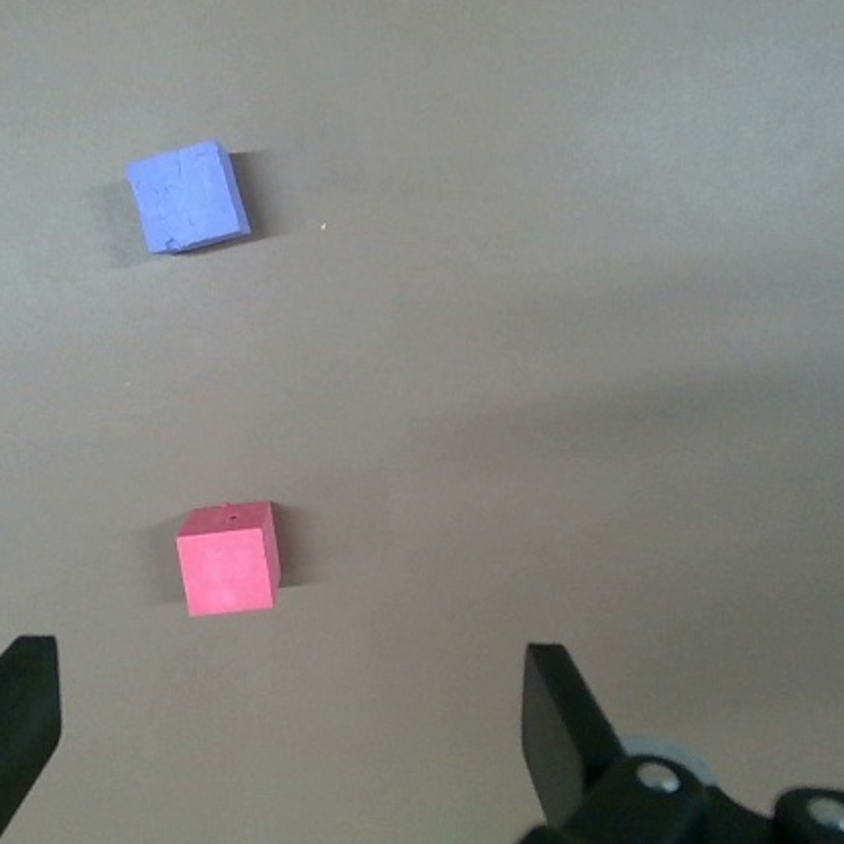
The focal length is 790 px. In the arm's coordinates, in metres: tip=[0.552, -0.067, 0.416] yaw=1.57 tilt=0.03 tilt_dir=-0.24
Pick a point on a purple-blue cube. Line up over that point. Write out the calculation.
Purple-blue cube: pixel (188, 196)
Spot straight below the gripper: (333, 404)
Gap right in the picture ≈ -0.088 m
Gap up in the picture ≈ 0.146 m
Picture right, in the arm's axes = (cos(yaw), sin(yaw)) = (cos(1.57), sin(1.57)) = (0.001, 1.000)
Picture up, in the arm's axes = (-sin(yaw), cos(yaw)) = (-1.000, 0.001)
Move = gap right × picture right + gap up × picture up = -0.088 × (0.001, 1.000) + 0.146 × (-1.000, 0.001) = (-0.146, -0.088) m
Goal = tip + move = (0.552, -0.067) + (-0.146, -0.088) = (0.406, -0.155) m
Distance to move = √((-0.146)² + (-0.088)²) = 0.170 m
Already lined up (within 0.02 m)? 0.170 ≥ 0.02, so no
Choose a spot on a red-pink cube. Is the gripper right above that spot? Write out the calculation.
Red-pink cube: pixel (224, 541)
Spot straight below the gripper: (333, 404)
Gap right in the picture ≈ -0.075 m
Gap up in the picture ≈ -0.086 m
Picture right, in the arm's axes = (cos(yaw), sin(yaw)) = (cos(1.57), sin(1.57)) = (0.001, 1.000)
Picture up, in the arm's axes = (-sin(yaw), cos(yaw)) = (-1.000, 0.001)
Move = gap right × picture right + gap up × picture up = -0.075 × (0.001, 1.000) + (-0.086) × (-1.000, 0.001) = (0.086, -0.075) m
Goal = tip + move = (0.552, -0.067) + (0.086, -0.075) = (0.638, -0.142) m
Distance to move = √(0.086² + (-0.075)²) = 0.114 m
Lined up (within 0.02 m)? 0.114 ≥ 0.02, so no
